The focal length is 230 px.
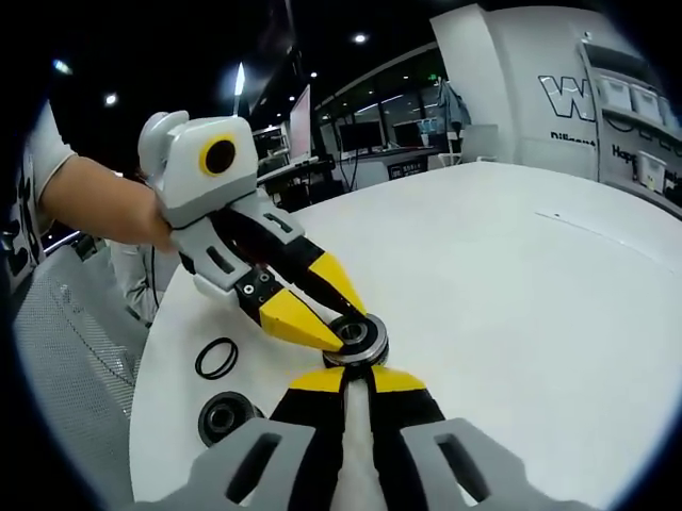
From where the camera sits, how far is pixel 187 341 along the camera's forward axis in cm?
17.5

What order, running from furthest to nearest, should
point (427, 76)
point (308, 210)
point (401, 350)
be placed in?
point (427, 76) → point (308, 210) → point (401, 350)

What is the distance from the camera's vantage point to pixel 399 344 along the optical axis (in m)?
0.137

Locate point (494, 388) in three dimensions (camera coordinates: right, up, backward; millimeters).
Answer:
(78, -69, -89)

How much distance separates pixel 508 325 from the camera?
0.122 m

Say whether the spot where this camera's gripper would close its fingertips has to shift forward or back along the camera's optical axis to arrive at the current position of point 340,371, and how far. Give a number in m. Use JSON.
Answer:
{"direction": "back", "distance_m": 0.028}

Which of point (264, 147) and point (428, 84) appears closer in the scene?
point (428, 84)

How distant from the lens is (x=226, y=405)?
0.304 ft

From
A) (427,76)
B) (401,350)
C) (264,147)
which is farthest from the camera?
(264,147)

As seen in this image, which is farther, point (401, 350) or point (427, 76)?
point (427, 76)

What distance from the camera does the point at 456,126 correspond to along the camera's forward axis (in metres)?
1.822

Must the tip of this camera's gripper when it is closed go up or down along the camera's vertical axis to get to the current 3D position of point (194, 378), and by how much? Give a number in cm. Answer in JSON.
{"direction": "down", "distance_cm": 3.4}

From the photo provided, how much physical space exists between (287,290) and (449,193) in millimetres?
421

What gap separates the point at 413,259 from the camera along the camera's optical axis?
228mm

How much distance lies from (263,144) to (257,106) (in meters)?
3.551

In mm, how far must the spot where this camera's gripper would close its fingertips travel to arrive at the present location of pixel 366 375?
11

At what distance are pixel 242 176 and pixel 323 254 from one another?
0.073 metres

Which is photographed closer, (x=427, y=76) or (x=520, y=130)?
(x=520, y=130)

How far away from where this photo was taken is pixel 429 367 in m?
0.115

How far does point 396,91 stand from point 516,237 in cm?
419.7

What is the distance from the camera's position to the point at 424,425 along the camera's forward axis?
0.056m

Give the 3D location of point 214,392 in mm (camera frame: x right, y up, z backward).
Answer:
(-98, -95, -120)

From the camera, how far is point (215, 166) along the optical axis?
0.098m

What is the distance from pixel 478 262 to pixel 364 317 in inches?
5.25

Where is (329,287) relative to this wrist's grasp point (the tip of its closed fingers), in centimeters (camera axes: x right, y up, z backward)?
(-1.7, 4.5, -1.3)

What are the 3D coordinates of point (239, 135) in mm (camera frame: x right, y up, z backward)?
(-63, 71, -101)

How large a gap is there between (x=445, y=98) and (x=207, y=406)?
2599mm
